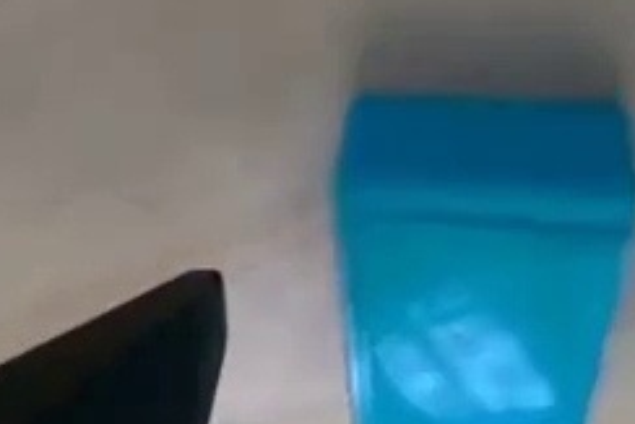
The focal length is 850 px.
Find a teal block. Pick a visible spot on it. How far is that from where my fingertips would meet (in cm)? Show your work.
Where the fingertips would meet: at (526, 308), depth ≈ 10.9 cm
Teal block: at (482, 277), depth ≈ 9.4 cm
Forward = object depth − fingertip depth = 9.4 − 10.9 = -1.5 cm
Right of the fingertips ≈ -0.6 cm
Down from the fingertips ≈ -0.6 cm
Total distance = √(forward² + right² + down²) = √((-1.5)² + (-0.6)² + (-0.6)²) = 1.7 cm
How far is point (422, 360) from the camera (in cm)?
10.3
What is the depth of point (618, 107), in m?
0.101
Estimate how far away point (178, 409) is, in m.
0.091
